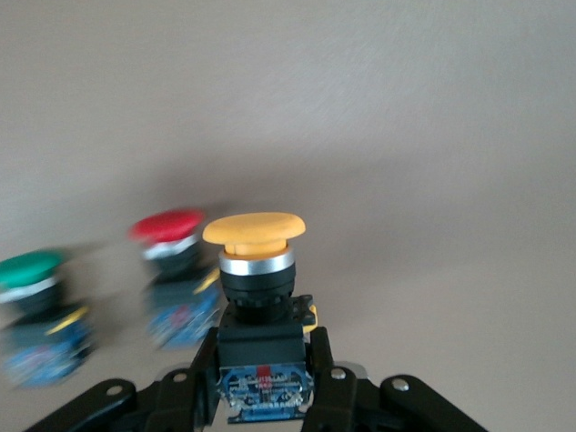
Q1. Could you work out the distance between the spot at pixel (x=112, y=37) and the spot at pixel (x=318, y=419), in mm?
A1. 222mm

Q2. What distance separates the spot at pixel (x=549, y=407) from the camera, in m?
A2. 0.265m

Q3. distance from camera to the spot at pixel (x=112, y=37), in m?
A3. 0.203m

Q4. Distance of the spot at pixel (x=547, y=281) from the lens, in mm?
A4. 242mm

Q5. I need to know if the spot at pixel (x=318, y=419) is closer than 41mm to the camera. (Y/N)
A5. N

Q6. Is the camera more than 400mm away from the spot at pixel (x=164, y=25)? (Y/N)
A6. N

